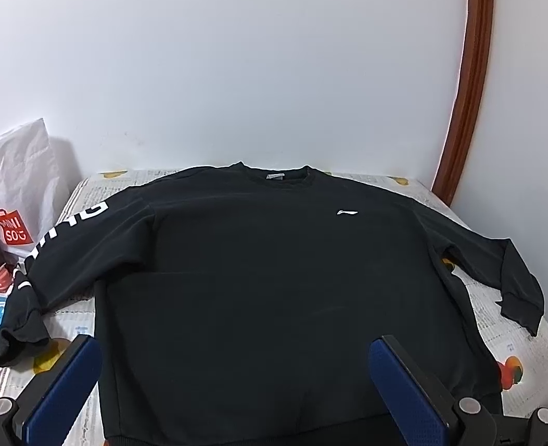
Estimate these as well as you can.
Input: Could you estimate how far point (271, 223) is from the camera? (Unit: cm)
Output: 55.6 centimeters
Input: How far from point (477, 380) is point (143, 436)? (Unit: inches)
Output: 15.7 inches
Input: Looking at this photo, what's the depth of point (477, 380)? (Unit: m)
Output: 0.321 meters
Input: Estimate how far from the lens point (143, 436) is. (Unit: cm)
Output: 22.5 centimeters
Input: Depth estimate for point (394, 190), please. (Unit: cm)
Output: 78.1 centimeters
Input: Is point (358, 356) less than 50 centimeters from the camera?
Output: Yes
